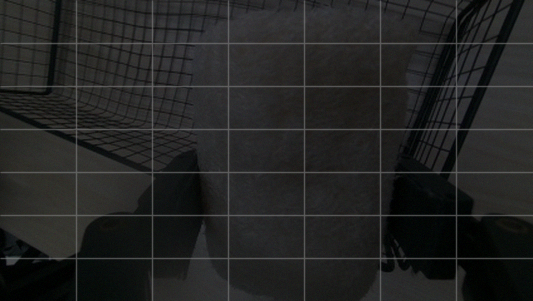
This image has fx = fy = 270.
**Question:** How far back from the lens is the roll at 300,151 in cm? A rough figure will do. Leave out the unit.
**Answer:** 6

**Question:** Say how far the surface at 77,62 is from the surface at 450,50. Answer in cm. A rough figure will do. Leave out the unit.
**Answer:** 34

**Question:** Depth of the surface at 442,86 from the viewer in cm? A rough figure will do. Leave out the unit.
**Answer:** 18

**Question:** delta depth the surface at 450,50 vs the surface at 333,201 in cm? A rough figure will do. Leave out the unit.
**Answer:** 11

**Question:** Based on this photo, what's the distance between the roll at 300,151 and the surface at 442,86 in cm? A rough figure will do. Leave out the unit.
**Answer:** 17

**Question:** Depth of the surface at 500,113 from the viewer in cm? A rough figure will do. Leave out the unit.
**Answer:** 18

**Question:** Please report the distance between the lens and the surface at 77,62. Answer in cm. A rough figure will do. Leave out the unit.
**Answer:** 29

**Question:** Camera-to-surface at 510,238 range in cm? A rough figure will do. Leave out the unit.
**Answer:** 6

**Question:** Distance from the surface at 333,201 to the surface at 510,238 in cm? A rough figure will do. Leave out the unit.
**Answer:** 4

